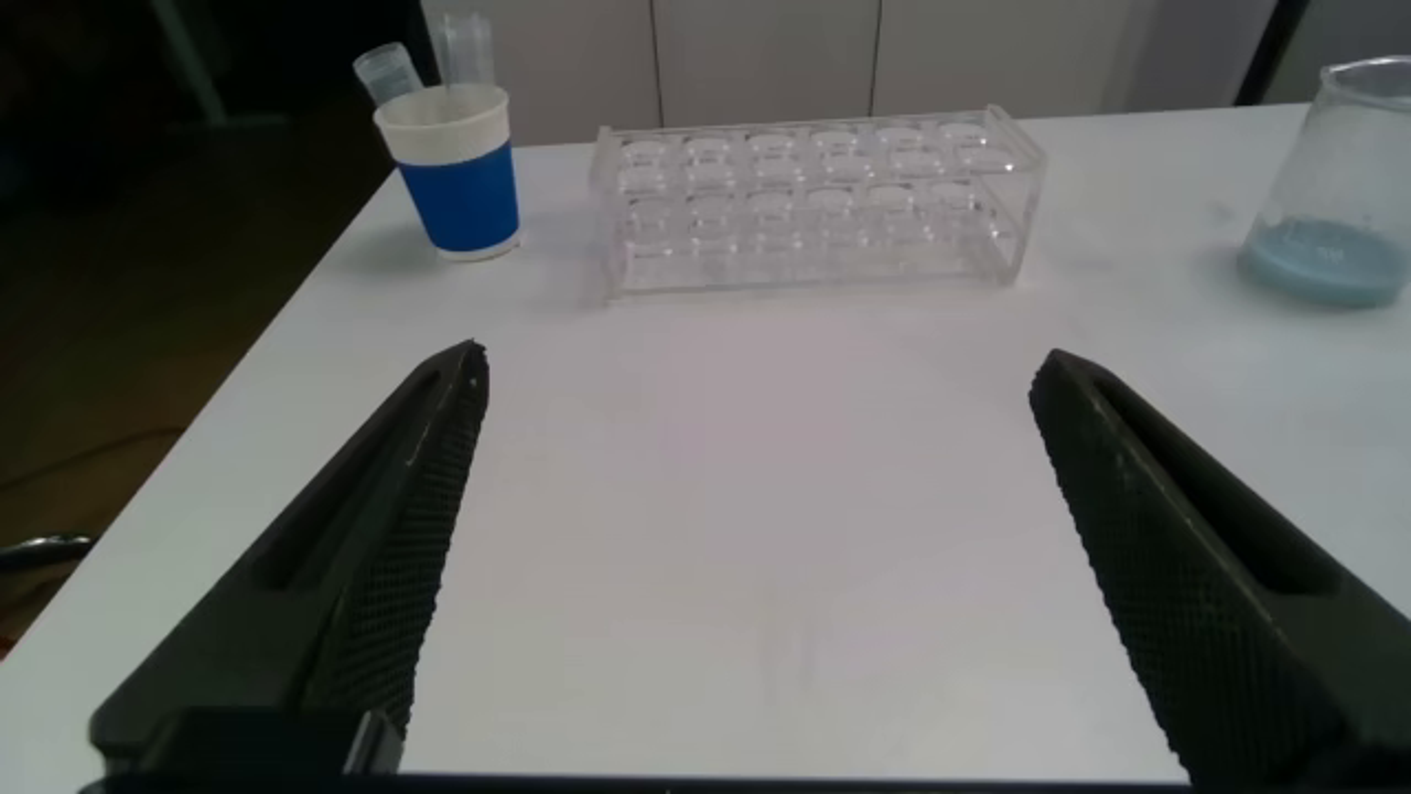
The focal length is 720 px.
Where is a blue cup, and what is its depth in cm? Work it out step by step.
Location: (444, 113)
Edges: (438, 86), (456, 259)
Span in the image = √((456 − 438)² + (259 − 86)²) = 174 px
Real span ≈ 10.5 cm
Distance = focal length × real span / span in the image = 720 × 10.5 / 174 = 43.4 cm
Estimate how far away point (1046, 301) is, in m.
0.39
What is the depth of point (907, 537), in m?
0.28
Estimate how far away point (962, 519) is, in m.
0.28
